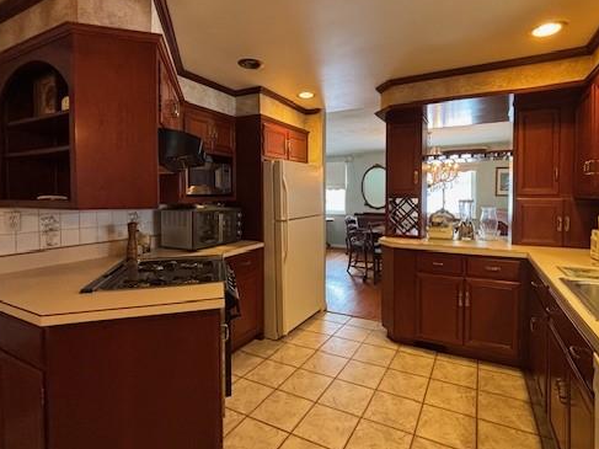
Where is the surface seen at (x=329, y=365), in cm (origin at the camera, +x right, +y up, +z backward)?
(23, -107, -264)

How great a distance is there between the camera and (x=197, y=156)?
6.46 ft

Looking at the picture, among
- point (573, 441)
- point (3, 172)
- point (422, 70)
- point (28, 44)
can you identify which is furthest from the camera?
point (422, 70)

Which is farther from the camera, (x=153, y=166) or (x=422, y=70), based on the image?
(x=422, y=70)

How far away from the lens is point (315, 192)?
3.43m

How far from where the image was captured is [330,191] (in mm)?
8198

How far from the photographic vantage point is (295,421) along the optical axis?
2.03 meters

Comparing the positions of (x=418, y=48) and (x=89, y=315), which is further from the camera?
(x=418, y=48)

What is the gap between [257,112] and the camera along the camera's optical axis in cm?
303

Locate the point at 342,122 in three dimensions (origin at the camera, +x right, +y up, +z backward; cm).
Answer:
(63, 148, -467)

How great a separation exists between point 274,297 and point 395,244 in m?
1.17

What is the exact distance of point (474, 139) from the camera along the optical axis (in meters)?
6.17

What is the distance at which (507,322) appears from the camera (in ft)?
8.03

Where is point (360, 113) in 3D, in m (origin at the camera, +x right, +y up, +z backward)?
(0.79, 1.42, -4.14)

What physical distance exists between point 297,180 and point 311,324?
4.83 ft

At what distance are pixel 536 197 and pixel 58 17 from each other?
10.5 ft

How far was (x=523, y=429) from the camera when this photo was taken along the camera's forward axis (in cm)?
188

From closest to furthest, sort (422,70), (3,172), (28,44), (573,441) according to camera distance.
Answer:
(573,441) < (28,44) < (3,172) < (422,70)

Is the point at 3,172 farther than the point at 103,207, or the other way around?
the point at 3,172

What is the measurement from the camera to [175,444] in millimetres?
1452

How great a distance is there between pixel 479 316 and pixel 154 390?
2248 mm

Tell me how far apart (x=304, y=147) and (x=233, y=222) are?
4.26ft

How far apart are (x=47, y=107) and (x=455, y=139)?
6189 millimetres
